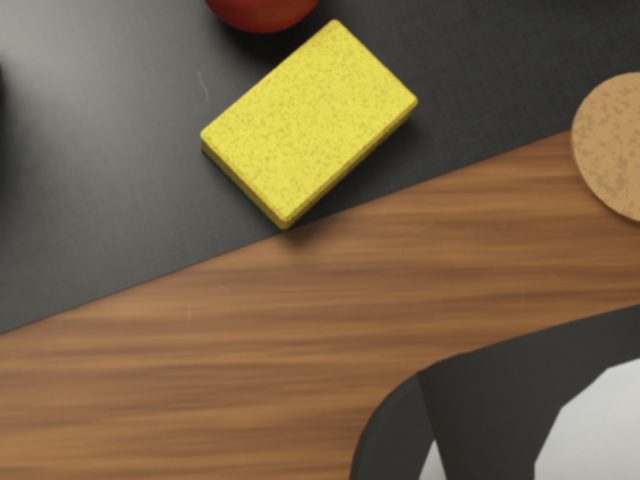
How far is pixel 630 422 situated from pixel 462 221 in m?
0.268

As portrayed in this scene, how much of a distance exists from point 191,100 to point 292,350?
0.453 ft

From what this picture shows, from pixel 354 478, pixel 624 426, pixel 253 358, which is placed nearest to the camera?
pixel 624 426

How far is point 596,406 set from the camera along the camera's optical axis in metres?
0.274

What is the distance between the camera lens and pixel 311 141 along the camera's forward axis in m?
0.486

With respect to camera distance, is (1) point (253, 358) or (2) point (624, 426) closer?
(2) point (624, 426)

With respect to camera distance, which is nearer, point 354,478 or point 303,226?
point 354,478

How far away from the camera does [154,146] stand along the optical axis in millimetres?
502

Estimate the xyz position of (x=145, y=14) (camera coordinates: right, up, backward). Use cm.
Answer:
(-9.1, 11.8, -51.9)

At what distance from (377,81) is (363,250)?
0.278 feet

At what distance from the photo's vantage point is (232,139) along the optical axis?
482 mm

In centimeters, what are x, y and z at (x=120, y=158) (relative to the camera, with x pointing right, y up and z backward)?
(-10.0, 4.1, -49.8)

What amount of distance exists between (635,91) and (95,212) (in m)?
0.292

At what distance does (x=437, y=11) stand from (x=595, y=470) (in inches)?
13.16

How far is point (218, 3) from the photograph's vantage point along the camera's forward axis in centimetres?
48.5

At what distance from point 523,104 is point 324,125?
0.379ft

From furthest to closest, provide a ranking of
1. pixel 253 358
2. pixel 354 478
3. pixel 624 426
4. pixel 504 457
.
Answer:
pixel 253 358
pixel 354 478
pixel 504 457
pixel 624 426

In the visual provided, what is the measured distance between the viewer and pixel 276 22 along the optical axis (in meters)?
0.490

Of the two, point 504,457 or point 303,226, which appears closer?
point 504,457

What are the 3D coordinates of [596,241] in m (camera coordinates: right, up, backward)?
(0.144, -0.001, -0.518)

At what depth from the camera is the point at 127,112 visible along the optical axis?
1.656 ft

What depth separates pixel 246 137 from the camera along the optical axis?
483 millimetres

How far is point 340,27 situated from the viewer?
50.3 cm
